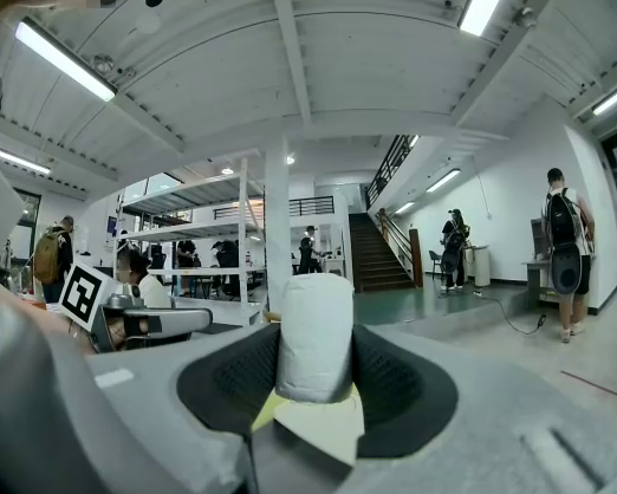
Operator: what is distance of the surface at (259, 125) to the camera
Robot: Roughly 204.8 centimeters.
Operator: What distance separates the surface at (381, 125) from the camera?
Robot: 186.0 centimeters or so.
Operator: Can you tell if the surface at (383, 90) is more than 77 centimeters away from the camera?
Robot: yes
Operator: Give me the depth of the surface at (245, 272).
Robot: The camera is 142.6 centimeters from the surface at (245, 272).
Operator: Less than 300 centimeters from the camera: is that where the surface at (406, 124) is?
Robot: yes
